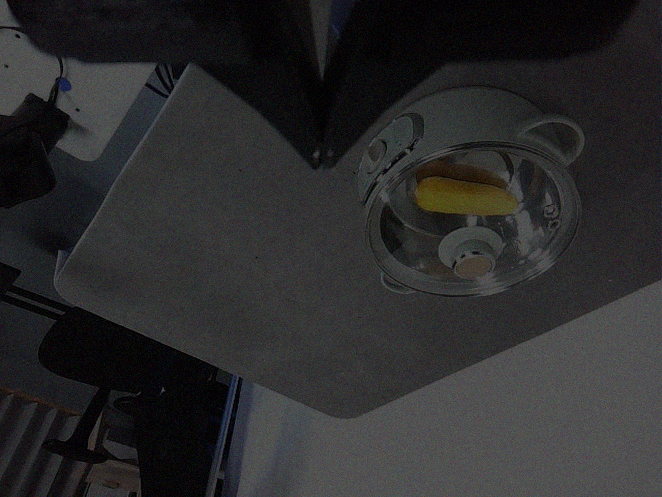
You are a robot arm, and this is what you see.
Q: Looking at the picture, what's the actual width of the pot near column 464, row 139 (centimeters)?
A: around 24.1 centimeters
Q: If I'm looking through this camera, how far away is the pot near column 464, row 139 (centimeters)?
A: around 47.5 centimeters
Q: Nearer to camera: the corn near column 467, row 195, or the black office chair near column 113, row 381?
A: the corn
